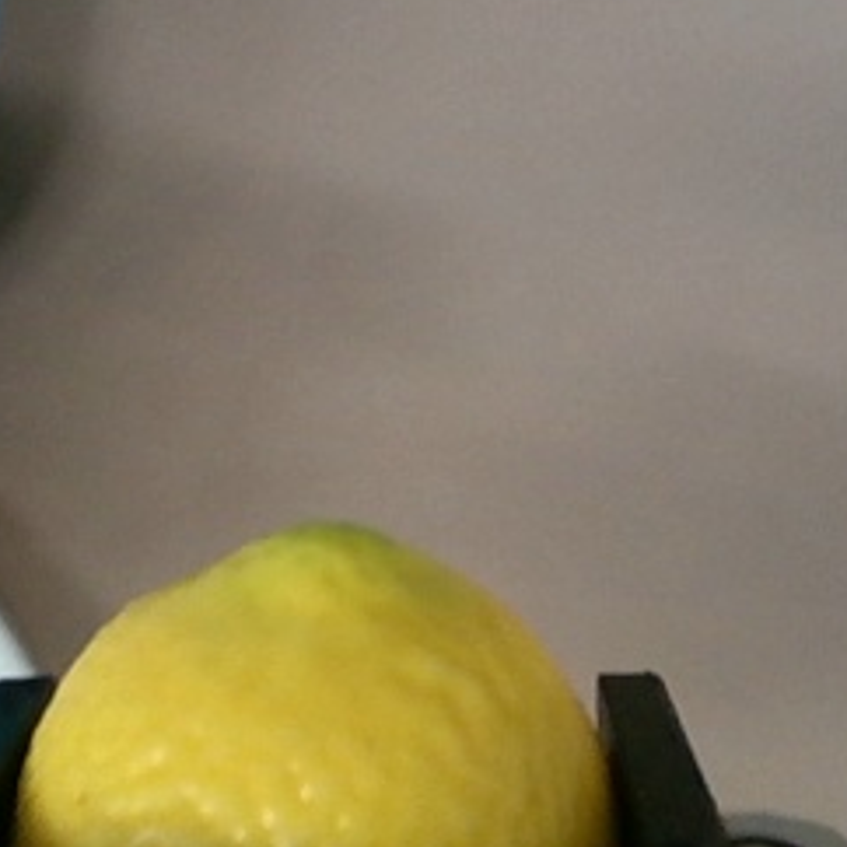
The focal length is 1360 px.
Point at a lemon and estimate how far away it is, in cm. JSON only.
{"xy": [313, 838], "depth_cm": 11.6}
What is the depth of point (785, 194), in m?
0.28
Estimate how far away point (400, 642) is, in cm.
13.0
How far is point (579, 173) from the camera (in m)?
0.28
